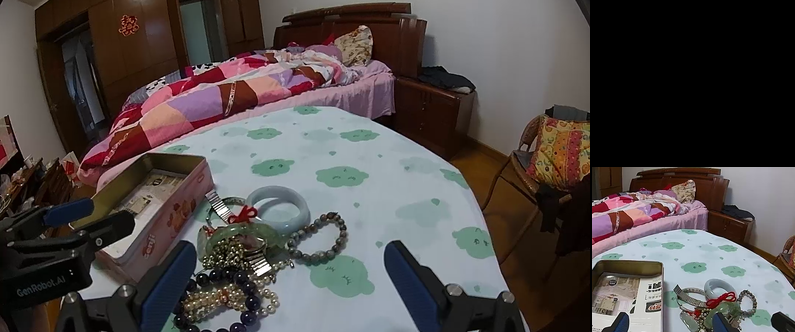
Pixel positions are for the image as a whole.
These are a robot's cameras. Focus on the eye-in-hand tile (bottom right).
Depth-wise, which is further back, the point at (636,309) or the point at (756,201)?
the point at (756,201)
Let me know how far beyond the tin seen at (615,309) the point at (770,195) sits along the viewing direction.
1.31 m
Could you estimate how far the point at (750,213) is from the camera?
1.69 m
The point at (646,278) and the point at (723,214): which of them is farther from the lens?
the point at (723,214)
